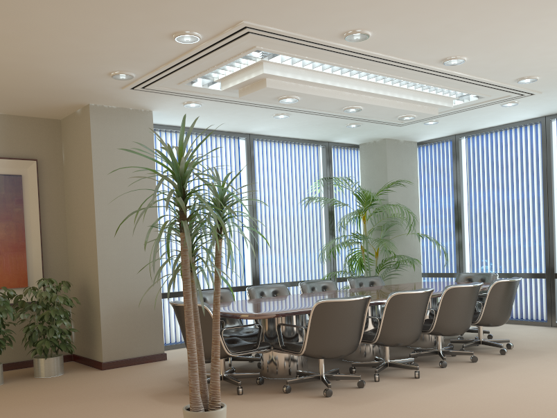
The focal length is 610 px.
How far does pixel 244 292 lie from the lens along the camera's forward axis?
9.13m

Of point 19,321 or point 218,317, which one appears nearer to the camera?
point 218,317

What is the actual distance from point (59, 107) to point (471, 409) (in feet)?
17.9

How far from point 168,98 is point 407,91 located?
8.86 feet

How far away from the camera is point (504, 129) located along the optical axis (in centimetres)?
959

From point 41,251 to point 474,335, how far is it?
5.77 meters

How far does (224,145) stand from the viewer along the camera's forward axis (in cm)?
916

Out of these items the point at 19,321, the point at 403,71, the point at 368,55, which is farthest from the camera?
the point at 19,321

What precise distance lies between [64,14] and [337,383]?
3.86m

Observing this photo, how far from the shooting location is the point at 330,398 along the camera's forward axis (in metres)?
5.09

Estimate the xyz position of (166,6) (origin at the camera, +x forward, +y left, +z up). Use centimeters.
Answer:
(447, 79, 142)

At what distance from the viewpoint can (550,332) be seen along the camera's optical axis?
326 inches

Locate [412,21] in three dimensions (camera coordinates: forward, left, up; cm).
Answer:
(498, -105, 147)

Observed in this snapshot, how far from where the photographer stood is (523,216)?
30.7ft

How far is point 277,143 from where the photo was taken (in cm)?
975

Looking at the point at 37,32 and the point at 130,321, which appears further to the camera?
the point at 130,321

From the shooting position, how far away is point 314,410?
4736 mm

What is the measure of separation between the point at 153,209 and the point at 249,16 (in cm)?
333

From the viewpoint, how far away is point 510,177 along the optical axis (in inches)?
372

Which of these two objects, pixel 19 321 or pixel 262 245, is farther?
pixel 262 245

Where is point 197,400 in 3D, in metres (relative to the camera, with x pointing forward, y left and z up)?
(3.35, 0.46, -1.07)

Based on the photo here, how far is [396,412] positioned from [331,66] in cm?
335

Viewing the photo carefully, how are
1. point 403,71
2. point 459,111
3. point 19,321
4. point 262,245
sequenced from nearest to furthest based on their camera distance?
1. point 403,71
2. point 19,321
3. point 459,111
4. point 262,245
